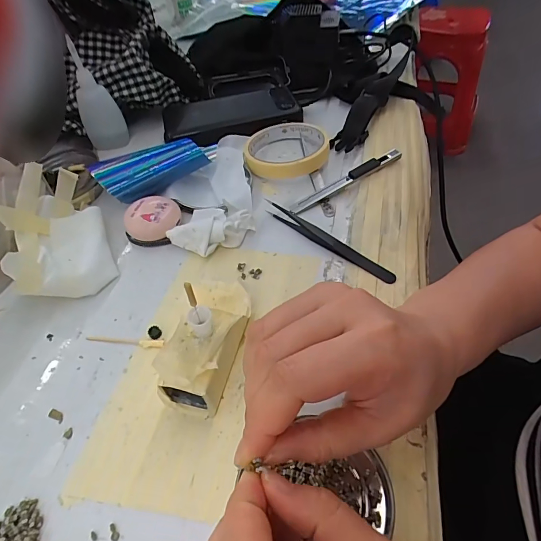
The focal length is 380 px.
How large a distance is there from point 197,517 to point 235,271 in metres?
0.17

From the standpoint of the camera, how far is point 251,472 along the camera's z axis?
149mm

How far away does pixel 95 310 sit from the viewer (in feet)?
0.96

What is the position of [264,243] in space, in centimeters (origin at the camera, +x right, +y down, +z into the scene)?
(-0.5, -2.3, 32.6)

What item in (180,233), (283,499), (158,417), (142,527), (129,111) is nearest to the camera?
(283,499)

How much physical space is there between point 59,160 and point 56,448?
0.991 feet

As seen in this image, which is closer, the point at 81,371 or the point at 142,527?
the point at 142,527

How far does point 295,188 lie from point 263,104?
13.3 cm

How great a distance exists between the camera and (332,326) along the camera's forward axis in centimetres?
16.4

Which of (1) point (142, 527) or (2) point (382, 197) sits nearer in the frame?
(1) point (142, 527)

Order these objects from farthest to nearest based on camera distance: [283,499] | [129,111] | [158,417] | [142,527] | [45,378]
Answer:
[129,111] > [45,378] > [158,417] > [142,527] > [283,499]

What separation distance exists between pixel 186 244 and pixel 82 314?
9.6cm

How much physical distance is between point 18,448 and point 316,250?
24.5cm

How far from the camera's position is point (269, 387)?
0.15 metres

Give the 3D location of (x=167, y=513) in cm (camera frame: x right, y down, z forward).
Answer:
(-5.4, 12.9, 20.1)

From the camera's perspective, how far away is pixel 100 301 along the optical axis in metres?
0.30

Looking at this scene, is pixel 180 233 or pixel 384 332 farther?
pixel 180 233

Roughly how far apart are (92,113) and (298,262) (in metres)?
0.30

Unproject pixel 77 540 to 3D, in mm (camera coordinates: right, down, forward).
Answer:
(-100, 139, 196)

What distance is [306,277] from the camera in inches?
11.76

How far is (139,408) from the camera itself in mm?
239

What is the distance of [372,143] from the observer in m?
0.41

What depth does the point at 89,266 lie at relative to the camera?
305 millimetres
